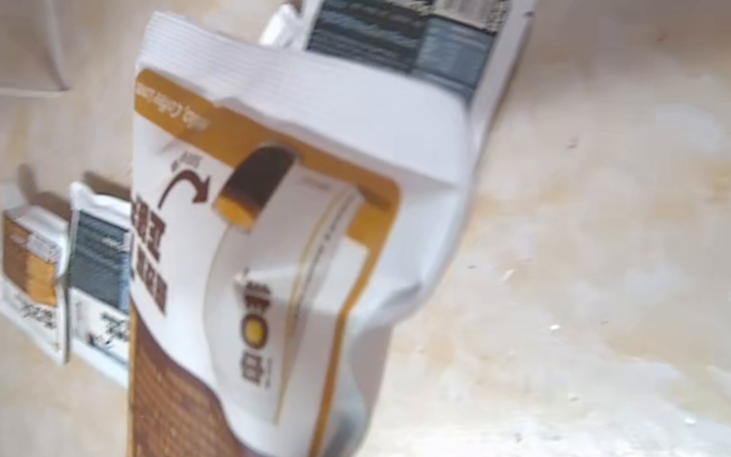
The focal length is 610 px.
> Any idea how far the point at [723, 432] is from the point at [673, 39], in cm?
13.0 cm
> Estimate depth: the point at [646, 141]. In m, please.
0.243 m
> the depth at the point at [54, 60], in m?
0.420 m
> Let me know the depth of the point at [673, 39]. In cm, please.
23.6 cm
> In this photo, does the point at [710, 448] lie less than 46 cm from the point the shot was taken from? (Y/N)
Y
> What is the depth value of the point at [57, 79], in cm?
41.9 cm
